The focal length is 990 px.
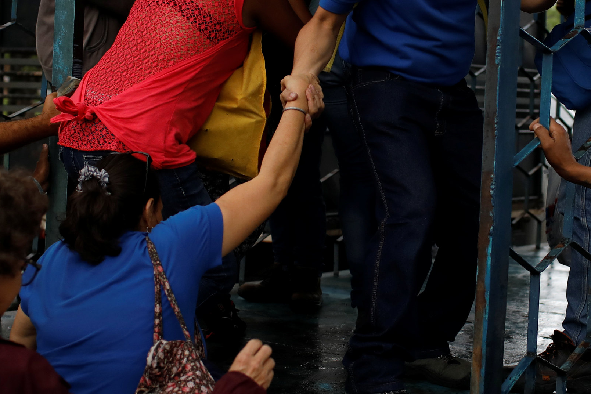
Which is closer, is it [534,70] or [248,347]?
[248,347]

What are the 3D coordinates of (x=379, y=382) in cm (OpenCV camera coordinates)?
(23, 50, 271)

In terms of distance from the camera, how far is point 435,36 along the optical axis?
2.90 metres

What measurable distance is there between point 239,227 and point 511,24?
0.81 metres

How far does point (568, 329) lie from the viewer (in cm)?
300

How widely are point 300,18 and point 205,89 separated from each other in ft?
1.43

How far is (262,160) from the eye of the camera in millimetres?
2909

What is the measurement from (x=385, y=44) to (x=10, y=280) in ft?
5.14

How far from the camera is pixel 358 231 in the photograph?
10.2 feet

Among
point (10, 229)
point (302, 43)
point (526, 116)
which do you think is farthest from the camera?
point (526, 116)

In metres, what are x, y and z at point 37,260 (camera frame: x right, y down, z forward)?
(-0.88, 0.21, 3.42)

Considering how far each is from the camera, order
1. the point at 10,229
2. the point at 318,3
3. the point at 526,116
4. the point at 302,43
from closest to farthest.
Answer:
the point at 10,229 → the point at 302,43 → the point at 318,3 → the point at 526,116

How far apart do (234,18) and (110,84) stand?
0.43m

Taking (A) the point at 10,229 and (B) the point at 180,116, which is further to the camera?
(B) the point at 180,116

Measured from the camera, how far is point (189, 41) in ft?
10.0

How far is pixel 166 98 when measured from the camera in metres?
3.03

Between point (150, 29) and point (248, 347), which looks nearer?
point (248, 347)

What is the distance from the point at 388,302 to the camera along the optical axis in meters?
2.79

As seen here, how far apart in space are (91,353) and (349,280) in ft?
10.1

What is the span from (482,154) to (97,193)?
3.13ft

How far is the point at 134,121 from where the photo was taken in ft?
9.78

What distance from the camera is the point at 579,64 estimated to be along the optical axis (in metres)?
3.02

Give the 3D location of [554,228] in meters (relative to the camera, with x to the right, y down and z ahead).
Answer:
(0.85, 0.10, 3.23)
